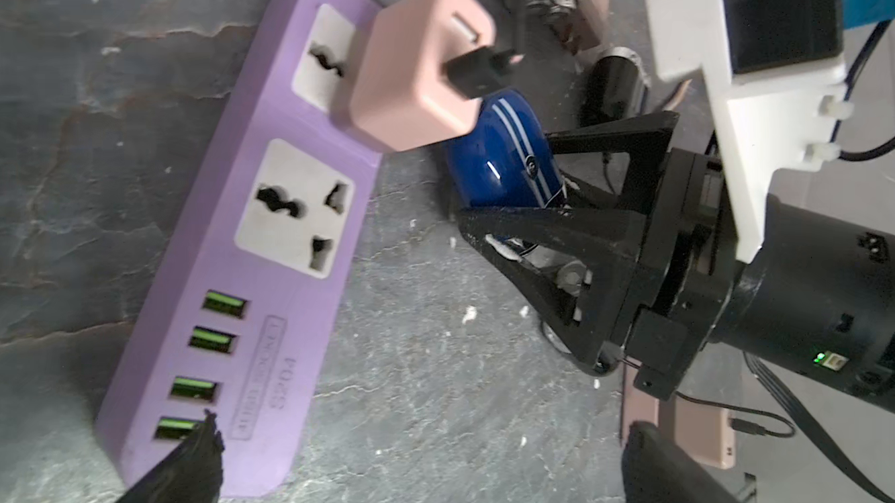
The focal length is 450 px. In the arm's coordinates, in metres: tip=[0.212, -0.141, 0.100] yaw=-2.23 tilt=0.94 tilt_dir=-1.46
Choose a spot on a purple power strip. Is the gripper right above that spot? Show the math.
Purple power strip: pixel (227, 305)
Spot straight below the gripper: (285, 396)
Error right in the picture: about -0.018 m
Error up in the picture: about 0.027 m
Picture right, in the arm's axes = (cos(yaw), sin(yaw)) = (cos(-2.23), sin(-2.23)) = (-0.612, -0.790)
Picture up, in the arm's axes = (-sin(yaw), cos(yaw)) = (0.790, -0.612)
Move = error right * picture right + error up * picture up = -0.018 * (-0.612, -0.790) + 0.027 * (0.790, -0.612) = (0.032, -0.002) m
New position = tip + move = (0.212, -0.141) + (0.032, -0.002) = (0.244, -0.143) m
Length of the move = sqrt(0.032^2 + (-0.002)^2) = 0.032 m
Lined up (within 0.02 m)? 0.032 >= 0.02, so no
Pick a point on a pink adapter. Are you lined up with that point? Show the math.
Pink adapter: pixel (408, 80)
Spot straight below the gripper: (285, 396)
Error right in the picture: about 0.011 m
Error up in the picture: about 0.085 m
Picture right, in the arm's axes = (cos(yaw), sin(yaw)) = (cos(-2.23), sin(-2.23)) = (-0.612, -0.790)
Picture up, in the arm's axes = (-sin(yaw), cos(yaw)) = (0.790, -0.612)
Move = error right * picture right + error up * picture up = 0.011 * (-0.612, -0.790) + 0.085 * (0.790, -0.612) = (0.060, -0.061) m
New position = tip + move = (0.212, -0.141) + (0.060, -0.061) = (0.272, -0.202) m
Length of the move = sqrt(0.060^2 + (-0.061)^2) = 0.086 m
Lined up (within 0.02 m)? 0.086 >= 0.02, so no
